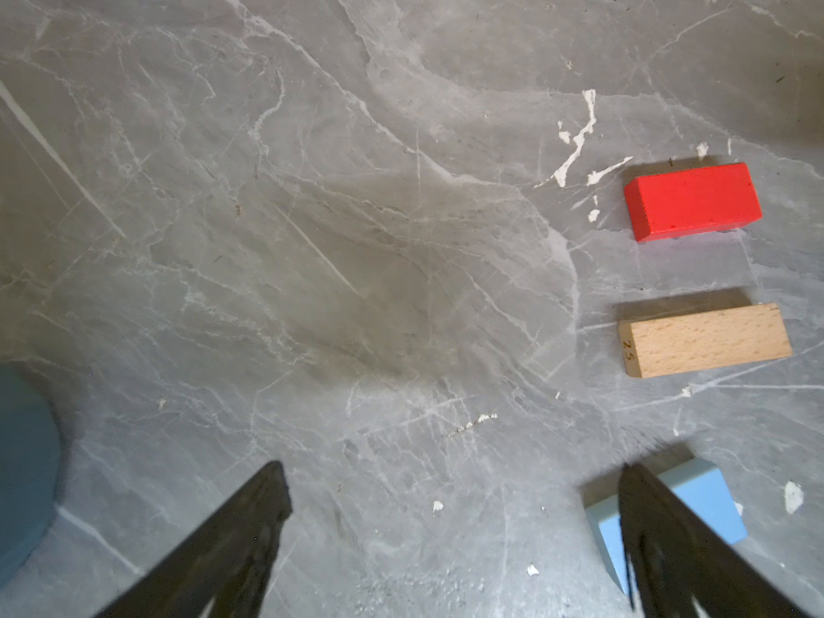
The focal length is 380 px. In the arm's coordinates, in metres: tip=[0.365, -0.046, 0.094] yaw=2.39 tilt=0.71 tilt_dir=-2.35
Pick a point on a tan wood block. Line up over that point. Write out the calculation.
Tan wood block: pixel (686, 343)
Going straight down, the gripper lands at: (441, 432)
Error right in the picture ≈ 0.114 m
Error up in the picture ≈ 0.038 m
Picture right, in the arm's axes = (cos(yaw), sin(yaw)) = (cos(2.39), sin(2.39)) = (-0.731, 0.683)
Picture up, in the arm's axes = (-sin(yaw), cos(yaw)) = (-0.683, -0.731)
Move = error right × picture right + error up × picture up = 0.114 × (-0.731, 0.683) + 0.038 × (-0.683, -0.731) = (-0.109, 0.050) m
Target = tip + move = (0.365, -0.046) + (-0.109, 0.050) = (0.256, 0.004) m
Distance to move = √((-0.109)² + 0.050²) = 0.120 m
Lined up before moving (within 0.02 m)? 0.120 ≥ 0.02, so no
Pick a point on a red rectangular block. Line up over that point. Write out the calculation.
Red rectangular block: pixel (693, 201)
Going straight down, the gripper lands at: (441, 432)
Error right in the picture ≈ 0.127 m
Error up in the picture ≈ 0.105 m
Picture right, in the arm's axes = (cos(yaw), sin(yaw)) = (cos(2.39), sin(2.39)) = (-0.731, 0.683)
Picture up, in the arm's axes = (-sin(yaw), cos(yaw)) = (-0.683, -0.731)
Move = error right × picture right + error up × picture up = 0.127 × (-0.731, 0.683) + 0.105 × (-0.683, -0.731) = (-0.165, 0.010) m
Target = tip + move = (0.365, -0.046) + (-0.165, 0.010) = (0.200, -0.036) m
Distance to move = √((-0.165)² + 0.010²) = 0.165 m
Lined up before moving (within 0.02 m)? 0.165 ≥ 0.02, so no
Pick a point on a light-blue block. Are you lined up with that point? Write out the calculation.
Light-blue block: pixel (697, 481)
Going straight down, the gripper lands at: (441, 432)
Error right in the picture ≈ 0.110 m
Error up in the picture ≈ -0.017 m
Picture right, in the arm's axes = (cos(yaw), sin(yaw)) = (cos(2.39), sin(2.39)) = (-0.731, 0.683)
Picture up, in the arm's axes = (-sin(yaw), cos(yaw)) = (-0.683, -0.731)
Move = error right × picture right + error up × picture up = 0.110 × (-0.731, 0.683) + (-0.017) × (-0.683, -0.731) = (-0.069, 0.088) m
Target = tip + move = (0.365, -0.046) + (-0.069, 0.088) = (0.296, 0.042) m
Distance to move = √((-0.069)² + 0.088²) = 0.112 m
Lined up (within 0.02 m)? 0.112 ≥ 0.02, so no
